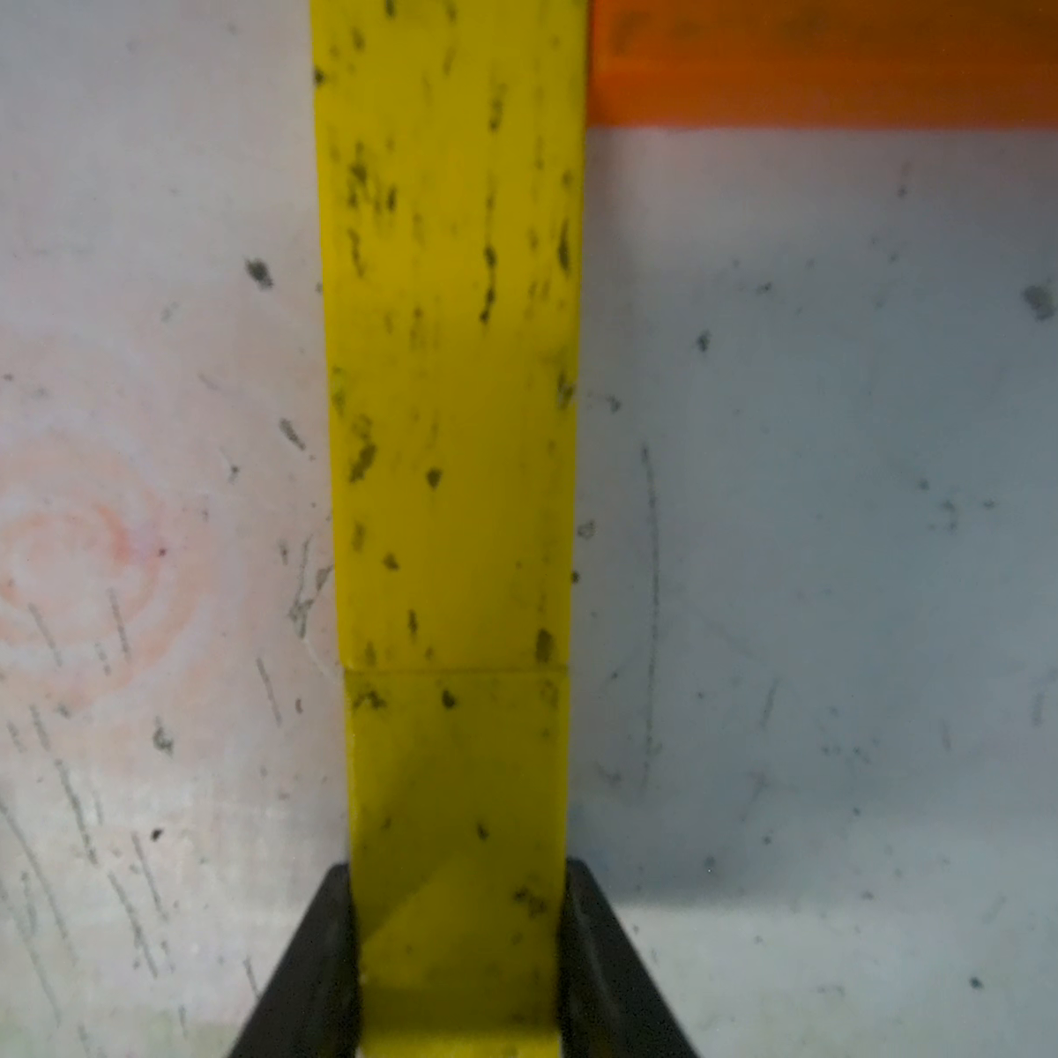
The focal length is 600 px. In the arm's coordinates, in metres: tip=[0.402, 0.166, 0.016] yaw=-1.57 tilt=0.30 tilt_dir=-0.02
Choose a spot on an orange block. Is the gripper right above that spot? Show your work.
Orange block: pixel (861, 63)
Going straight down, the gripper lands at: (445, 886)
Gap right in the picture ≈ 0.045 m
Gap up in the picture ≈ 0.103 m
Picture right, in the arm's axes = (cos(yaw), sin(yaw)) = (cos(-1.57), sin(-1.57)) = (0.001, -1.000)
Picture up, in the arm's axes = (-sin(yaw), cos(yaw)) = (1.000, 0.001)
Move = gap right · picture right + gap up · picture up = 0.045 · (0.001, -1.000) + 0.103 · (1.000, 0.001) = (0.103, -0.045) m
Goal = tip + move = (0.402, 0.166) + (0.103, -0.045) = (0.505, 0.121) m
Length of the move = √(0.103² + (-0.045)²) = 0.112 m
Lined up (within 0.02 m)? 0.112 ≥ 0.02, so no
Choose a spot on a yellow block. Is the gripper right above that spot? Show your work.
Yellow block: pixel (444, 82)
Going straight down, the gripper lands at: (445, 886)
Gap right in the picture ≈ 0.000 m
Gap up in the picture ≈ 0.101 m
Picture right, in the arm's axes = (cos(yaw), sin(yaw)) = (cos(-1.57), sin(-1.57)) = (0.001, -1.000)
Picture up, in the arm's axes = (-sin(yaw), cos(yaw)) = (1.000, 0.001)
Move = gap right · picture right + gap up · picture up = 0.000 · (0.001, -1.000) + 0.101 · (1.000, 0.001) = (0.101, 0.000) m
Goal = tip + move = (0.402, 0.166) + (0.101, 0.000) = (0.503, 0.166) m
Length of the move = √(0.101² + 0.000²) = 0.101 m
Lined up (within 0.02 m)? 0.101 ≥ 0.02, so no
